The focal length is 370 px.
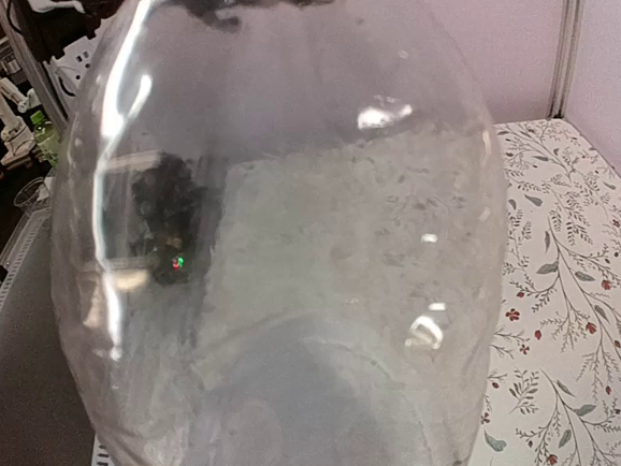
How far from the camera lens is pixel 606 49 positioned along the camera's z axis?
447 mm

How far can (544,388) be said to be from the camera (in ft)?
1.010

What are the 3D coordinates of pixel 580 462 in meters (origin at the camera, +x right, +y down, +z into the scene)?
(0.266, 0.228, 0.243)

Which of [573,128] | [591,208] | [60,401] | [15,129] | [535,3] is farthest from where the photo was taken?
[15,129]

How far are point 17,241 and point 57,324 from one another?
35.9 cm

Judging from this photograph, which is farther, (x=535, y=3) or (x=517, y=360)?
(x=535, y=3)

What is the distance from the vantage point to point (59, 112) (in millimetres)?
580

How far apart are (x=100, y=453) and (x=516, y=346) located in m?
0.501

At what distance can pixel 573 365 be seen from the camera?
0.313 meters

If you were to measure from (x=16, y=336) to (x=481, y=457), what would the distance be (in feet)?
2.315

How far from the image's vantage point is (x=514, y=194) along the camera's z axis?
499 mm

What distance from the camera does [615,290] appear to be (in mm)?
355

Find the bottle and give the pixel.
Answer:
(293,244)

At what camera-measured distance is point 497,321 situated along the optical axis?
0.374 meters

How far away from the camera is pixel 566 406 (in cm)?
28.7

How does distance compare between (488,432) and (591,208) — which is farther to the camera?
(591,208)

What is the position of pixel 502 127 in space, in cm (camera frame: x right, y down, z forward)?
(37.1, -20.5, 62.3)

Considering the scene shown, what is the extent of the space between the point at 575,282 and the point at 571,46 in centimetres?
49.1
